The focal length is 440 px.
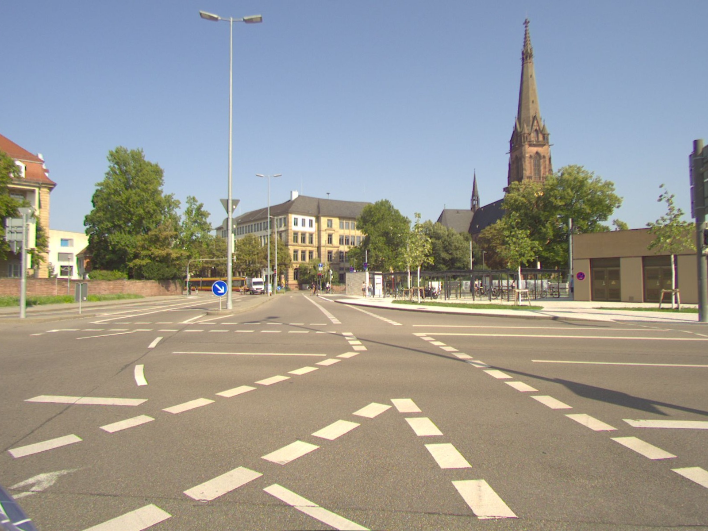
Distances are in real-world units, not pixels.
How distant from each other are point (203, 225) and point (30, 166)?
2431 centimetres

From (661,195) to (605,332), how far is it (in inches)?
552

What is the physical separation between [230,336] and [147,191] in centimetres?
6357

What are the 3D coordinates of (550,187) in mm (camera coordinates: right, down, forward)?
(32082, -12456, 73779)

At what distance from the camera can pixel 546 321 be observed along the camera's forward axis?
16.1 m

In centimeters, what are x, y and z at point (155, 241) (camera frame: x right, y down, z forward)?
(-2921, -339, 6374)

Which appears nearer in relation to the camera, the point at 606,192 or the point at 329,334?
the point at 329,334

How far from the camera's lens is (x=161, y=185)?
69781 millimetres

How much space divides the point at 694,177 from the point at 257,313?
1749 cm

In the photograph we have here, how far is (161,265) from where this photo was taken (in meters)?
63.8

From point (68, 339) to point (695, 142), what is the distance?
20.4 meters

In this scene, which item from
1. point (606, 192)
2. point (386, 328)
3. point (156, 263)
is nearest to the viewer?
point (386, 328)

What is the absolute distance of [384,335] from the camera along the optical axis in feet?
35.9

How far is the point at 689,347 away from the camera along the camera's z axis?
30.2ft

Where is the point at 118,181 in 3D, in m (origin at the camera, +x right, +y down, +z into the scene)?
(-35.84, -12.46, 65.65)

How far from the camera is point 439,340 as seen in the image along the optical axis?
10.1 metres

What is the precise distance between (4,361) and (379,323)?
30.8ft

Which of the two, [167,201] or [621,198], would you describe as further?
[621,198]

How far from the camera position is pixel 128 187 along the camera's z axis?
222ft

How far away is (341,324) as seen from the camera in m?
13.6

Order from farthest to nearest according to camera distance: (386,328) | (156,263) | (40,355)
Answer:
1. (156,263)
2. (386,328)
3. (40,355)

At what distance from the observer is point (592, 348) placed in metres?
8.97
